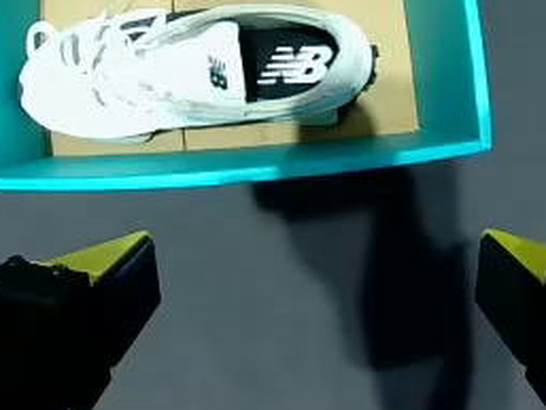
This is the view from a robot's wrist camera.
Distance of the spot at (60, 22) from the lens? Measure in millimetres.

About 376 mm.

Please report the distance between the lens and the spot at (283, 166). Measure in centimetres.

Close to 26.3 cm.

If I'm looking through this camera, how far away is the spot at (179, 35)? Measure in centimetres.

The camera is 28.5 cm from the spot at (179, 35).

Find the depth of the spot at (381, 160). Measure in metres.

Maybe 0.260 m.

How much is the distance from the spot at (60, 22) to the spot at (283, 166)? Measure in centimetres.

Around 28.1 cm, point to point.

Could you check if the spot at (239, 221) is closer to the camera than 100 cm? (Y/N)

Y

